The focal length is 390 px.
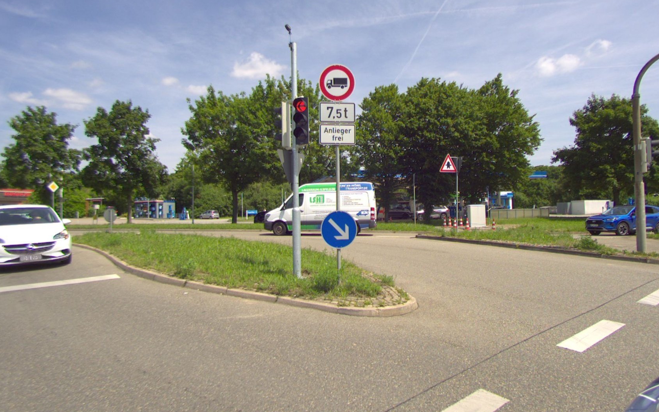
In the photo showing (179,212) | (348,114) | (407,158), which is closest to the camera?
(348,114)

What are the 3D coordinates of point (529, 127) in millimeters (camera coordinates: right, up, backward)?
(15699, 5944, -30082)

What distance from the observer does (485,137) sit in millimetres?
29419

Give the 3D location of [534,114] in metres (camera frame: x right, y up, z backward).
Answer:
(16.59, 7.07, -30.93)

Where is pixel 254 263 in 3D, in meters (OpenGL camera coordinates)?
(-1.50, -1.11, -7.91)

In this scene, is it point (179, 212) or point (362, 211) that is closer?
point (362, 211)

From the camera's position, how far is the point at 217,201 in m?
73.5

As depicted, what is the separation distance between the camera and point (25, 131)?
37924mm

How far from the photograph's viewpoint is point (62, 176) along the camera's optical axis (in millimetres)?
38462

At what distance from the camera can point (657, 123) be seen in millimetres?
34317

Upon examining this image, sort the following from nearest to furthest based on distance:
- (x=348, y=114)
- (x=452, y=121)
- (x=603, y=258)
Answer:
(x=348, y=114)
(x=603, y=258)
(x=452, y=121)

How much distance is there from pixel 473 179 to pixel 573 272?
24.8m

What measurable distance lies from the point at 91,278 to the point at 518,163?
29.6m

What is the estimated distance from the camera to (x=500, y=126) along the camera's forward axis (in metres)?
30.9

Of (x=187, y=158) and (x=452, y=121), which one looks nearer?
(x=452, y=121)

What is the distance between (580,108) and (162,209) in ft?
210

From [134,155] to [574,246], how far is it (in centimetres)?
3520

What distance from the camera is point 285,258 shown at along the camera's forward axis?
888cm

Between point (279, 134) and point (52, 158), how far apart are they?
40037 millimetres

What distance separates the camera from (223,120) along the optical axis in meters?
37.6

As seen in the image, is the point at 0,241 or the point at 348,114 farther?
the point at 0,241

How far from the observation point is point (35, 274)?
834cm

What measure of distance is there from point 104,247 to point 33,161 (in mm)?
33353
